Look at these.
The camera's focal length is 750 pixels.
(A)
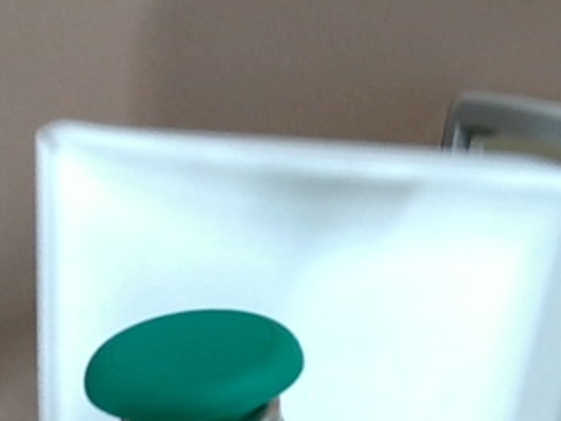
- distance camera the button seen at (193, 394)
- It's 120 mm away.
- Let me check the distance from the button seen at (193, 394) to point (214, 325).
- ~22 mm
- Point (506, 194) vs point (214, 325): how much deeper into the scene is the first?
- Estimated 118 mm.
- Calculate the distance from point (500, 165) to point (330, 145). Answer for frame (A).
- 112 mm or so.
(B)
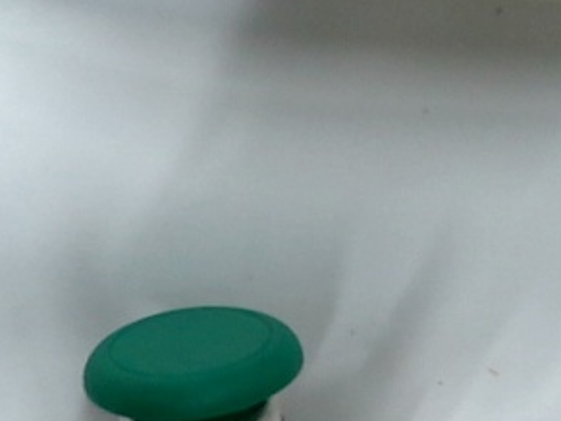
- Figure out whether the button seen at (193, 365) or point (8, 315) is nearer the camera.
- That would be the button seen at (193, 365).
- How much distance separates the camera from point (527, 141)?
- 188 mm, roughly.
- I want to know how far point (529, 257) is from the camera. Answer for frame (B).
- Point (529, 257) sits about 194 mm away.
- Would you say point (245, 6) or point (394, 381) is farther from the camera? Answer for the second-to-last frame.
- Point (245, 6).
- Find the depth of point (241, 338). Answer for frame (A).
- It's roughly 136 mm from the lens.
